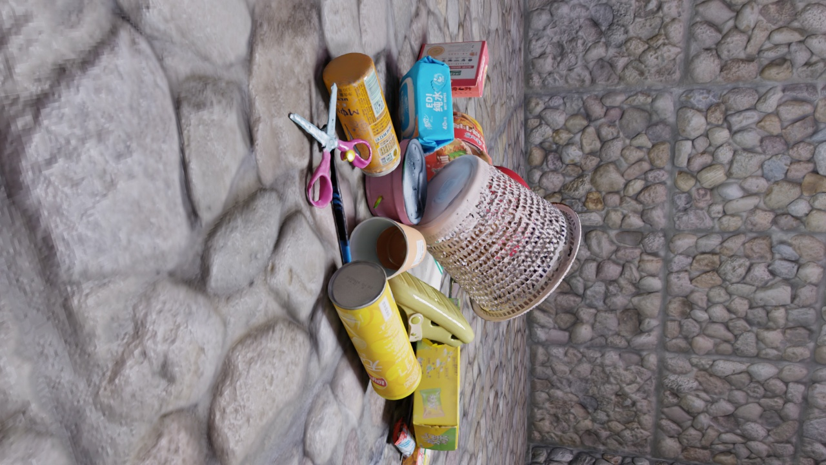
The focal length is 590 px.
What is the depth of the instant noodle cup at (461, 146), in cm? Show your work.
Edge pixels: (424, 157), (485, 142)
Actual size across the line of sight ≈ 10.7 cm
Apparent size = √((485 − 424)² + (157 − 142)²) = 63 px
Distance = focal length × actual size ÷ apparent size = 590 × 10.7 ÷ 63 = 100.2 cm
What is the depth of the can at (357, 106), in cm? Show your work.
Edge pixels: (343, 54), (386, 174)
Actual size across the line of sight ≈ 14.9 cm
Apparent size = √((386 − 343)² + (174 − 54)²) = 127 px
Distance = focal length × actual size ÷ apparent size = 590 × 14.9 ÷ 127 = 69.2 cm
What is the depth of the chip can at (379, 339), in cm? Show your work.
Edge pixels: (349, 262), (399, 399)
Actual size across the line of sight ≈ 18.2 cm
Apparent size = √((399 − 349)² + (399 − 262)²) = 146 px
Distance = focal length × actual size ÷ apparent size = 590 × 18.2 ÷ 146 = 73.5 cm
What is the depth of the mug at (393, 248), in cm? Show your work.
Edge pixels: (354, 229), (420, 263)
Actual size across the line of sight ≈ 9.8 cm
Apparent size = √((420 − 354)² + (263 − 229)²) = 74 px
Distance = focal length × actual size ÷ apparent size = 590 × 9.8 ÷ 74 = 78.1 cm
